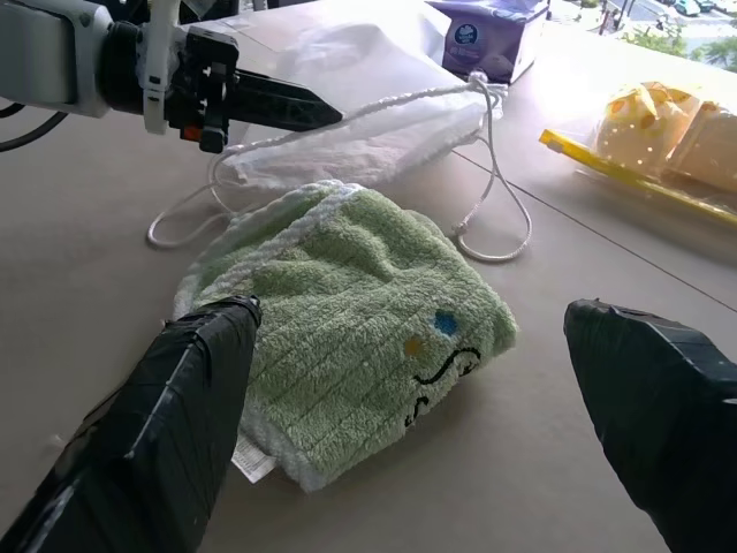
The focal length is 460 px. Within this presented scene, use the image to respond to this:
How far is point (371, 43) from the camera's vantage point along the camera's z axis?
34.2 cm

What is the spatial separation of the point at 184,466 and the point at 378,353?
133mm

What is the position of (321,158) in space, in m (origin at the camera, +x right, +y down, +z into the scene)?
(-0.025, -0.073, 0.280)

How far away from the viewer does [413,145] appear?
0.289 m

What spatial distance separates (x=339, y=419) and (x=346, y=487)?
0.095 ft

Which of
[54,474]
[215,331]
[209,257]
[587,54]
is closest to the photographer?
[54,474]

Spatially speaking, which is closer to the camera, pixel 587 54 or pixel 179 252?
pixel 179 252

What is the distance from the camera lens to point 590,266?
287 mm

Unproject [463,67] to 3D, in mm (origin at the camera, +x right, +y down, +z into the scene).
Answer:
(107, -221, 478)

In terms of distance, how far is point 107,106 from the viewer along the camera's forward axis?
250 mm

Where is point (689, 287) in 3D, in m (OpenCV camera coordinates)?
(0.201, 0.007, 0.276)

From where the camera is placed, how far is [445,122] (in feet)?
0.967

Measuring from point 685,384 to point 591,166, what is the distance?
336 mm

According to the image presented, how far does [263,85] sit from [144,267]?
130 millimetres

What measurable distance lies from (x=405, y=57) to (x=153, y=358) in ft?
1.063

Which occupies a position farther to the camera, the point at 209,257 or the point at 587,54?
the point at 587,54

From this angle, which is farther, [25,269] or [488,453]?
[25,269]

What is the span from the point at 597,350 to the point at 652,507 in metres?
0.027

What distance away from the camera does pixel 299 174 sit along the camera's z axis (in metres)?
0.276

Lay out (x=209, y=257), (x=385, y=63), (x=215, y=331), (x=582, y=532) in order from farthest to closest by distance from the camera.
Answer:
(x=385, y=63) > (x=209, y=257) > (x=582, y=532) > (x=215, y=331)

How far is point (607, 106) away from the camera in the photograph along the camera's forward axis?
358 millimetres

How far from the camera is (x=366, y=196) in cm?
24.6

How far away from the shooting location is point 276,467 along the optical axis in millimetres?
191
